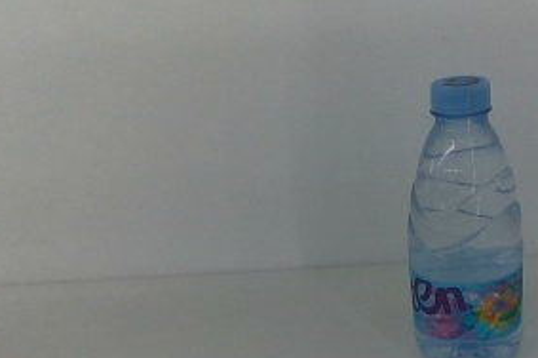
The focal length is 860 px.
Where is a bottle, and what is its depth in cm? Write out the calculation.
Pixel: (466, 212)
Opposite edges: (409, 227), (519, 221)
Span in pixels = √((519 − 409)² + (227 − 221)²) = 110 px
Real span ≈ 6.1 cm
Depth = focal length × real span ÷ span in pixels = 860 × 6.1 ÷ 110 = 47.7 cm
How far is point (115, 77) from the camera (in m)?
0.60
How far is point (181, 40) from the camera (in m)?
0.59
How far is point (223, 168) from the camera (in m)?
0.63
